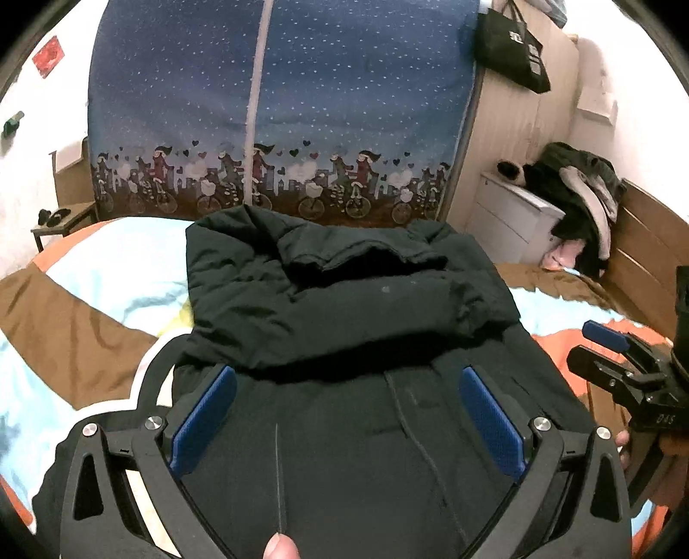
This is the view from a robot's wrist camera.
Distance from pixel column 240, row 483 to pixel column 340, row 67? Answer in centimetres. Looks like 100.0 cm.
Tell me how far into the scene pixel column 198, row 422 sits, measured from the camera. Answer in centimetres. Estimated at 7.4 cm.
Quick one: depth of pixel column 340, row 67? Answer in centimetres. Depth: 63.5 cm.
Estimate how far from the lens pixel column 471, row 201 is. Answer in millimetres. Estimated at 1098 mm.
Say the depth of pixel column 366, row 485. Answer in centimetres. Looks like 18.1 cm.
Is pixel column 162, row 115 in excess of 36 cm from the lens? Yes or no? yes
